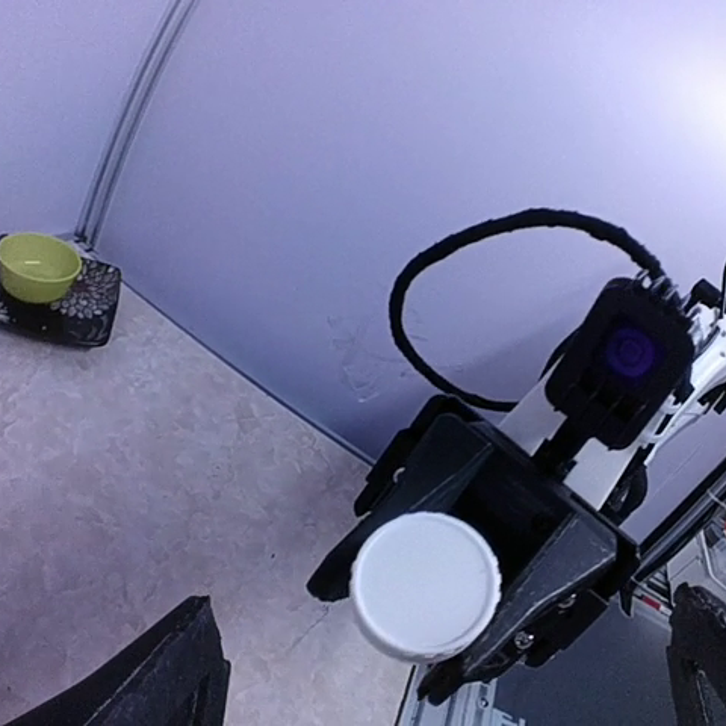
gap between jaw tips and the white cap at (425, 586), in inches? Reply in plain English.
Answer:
Straight-line range from the fingertips to the white cap at (425, 586): 0.4 in.
